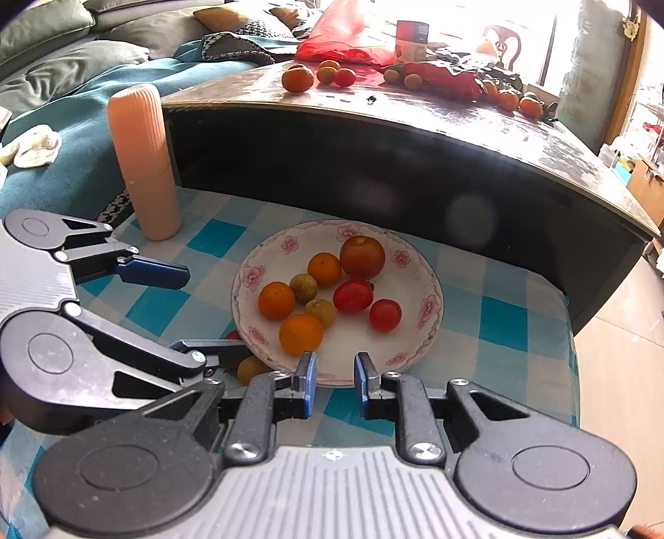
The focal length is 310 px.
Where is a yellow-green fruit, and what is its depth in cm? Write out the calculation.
Position in the image: (321, 309)
Edge pixels: (310, 301), (334, 320)
Apparent size = √((334 - 310)² + (320 - 301)²) = 31 px
Real size ≈ 2.5 cm
Distance from the camera = focal length × real size / apparent size = 310 × 2.5 / 31 = 25.0 cm
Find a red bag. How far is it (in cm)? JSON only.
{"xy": [347, 32], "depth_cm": 51.3}
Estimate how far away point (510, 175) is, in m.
0.240
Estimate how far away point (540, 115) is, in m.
0.409
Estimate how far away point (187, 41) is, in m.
0.783
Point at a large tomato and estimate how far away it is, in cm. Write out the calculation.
Position in the image: (363, 253)
Edge pixels: (339, 253), (384, 261)
Apparent size = √((384 - 339)² + (261 - 253)²) = 46 px
Real size ≈ 4.2 cm
Distance from the camera = focal length × real size / apparent size = 310 × 4.2 / 46 = 28.3 cm
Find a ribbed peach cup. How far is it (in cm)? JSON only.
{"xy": [135, 109], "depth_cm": 21.1}
